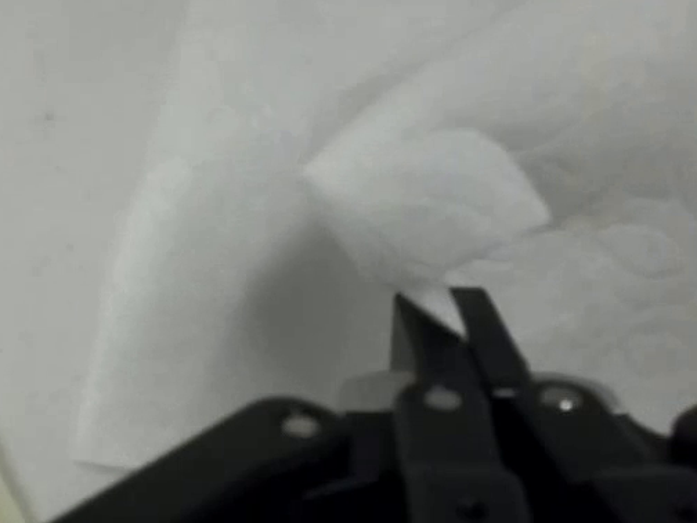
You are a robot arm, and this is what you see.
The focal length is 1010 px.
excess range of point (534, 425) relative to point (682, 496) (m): 0.02
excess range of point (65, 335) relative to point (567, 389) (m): 0.03
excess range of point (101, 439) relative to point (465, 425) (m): 0.05
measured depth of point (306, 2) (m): 0.18
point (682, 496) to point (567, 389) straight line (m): 0.03
